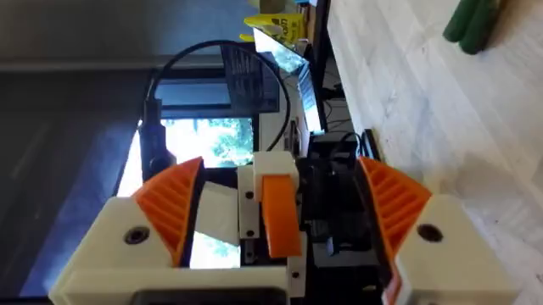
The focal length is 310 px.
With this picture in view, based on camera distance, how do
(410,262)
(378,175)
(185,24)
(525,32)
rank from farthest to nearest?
(185,24)
(525,32)
(378,175)
(410,262)

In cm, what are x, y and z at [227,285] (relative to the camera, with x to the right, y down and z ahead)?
(-1.4, 4.1, 9.2)

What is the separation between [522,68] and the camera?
20.5 cm

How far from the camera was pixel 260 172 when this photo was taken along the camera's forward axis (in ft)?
0.732

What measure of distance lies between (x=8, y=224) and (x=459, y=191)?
2.752 metres

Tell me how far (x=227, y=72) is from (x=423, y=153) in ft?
4.969

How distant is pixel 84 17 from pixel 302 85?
224.8 centimetres

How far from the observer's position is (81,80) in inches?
109.84

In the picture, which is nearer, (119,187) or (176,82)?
(119,187)

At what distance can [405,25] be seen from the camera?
0.366m

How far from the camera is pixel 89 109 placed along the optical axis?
8.631ft

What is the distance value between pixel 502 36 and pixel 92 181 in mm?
2593

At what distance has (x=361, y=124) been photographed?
53.9 centimetres

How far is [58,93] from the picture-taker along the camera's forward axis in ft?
8.904

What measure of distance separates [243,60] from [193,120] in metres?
1.304

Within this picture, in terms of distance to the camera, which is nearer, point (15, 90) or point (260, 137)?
point (260, 137)

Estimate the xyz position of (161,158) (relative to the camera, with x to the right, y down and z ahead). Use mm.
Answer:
(-115, 10, 315)

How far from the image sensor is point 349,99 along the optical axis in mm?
598

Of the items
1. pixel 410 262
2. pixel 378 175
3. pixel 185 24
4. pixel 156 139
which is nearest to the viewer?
pixel 410 262

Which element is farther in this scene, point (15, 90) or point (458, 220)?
point (15, 90)

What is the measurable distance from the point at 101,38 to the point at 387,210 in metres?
3.091

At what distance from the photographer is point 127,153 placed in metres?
2.422

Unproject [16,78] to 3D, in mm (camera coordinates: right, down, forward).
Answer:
(-2344, -632, 2803)
